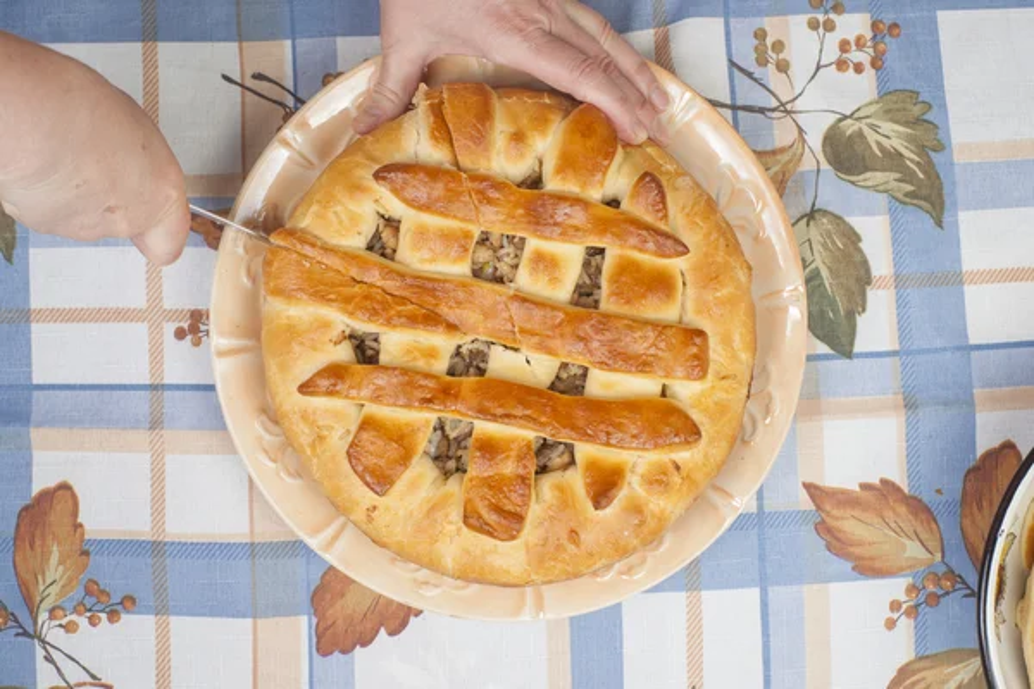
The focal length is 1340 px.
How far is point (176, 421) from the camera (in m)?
0.758
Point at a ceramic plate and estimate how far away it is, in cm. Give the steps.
Position in the image: (428, 586)
Endpoints: (216, 364), (800, 348)
Span in the image = √((800 - 216)² + (364 - 348)²) = 584 px
True span ≈ 31.4 cm
Distance = focal length × true span / span in the image = 1340 × 31.4 / 584 = 72.0 cm
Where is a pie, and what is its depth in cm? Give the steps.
Position in the image: (507, 336)
Endpoints: (345, 150), (669, 522)
Span in the image = √((669 - 345)² + (522 - 150)²) = 493 px
True span ≈ 24.8 cm
Distance = focal length × true span / span in the image = 1340 × 24.8 / 493 = 67.4 cm
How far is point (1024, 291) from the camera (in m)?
0.763
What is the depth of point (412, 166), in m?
0.673
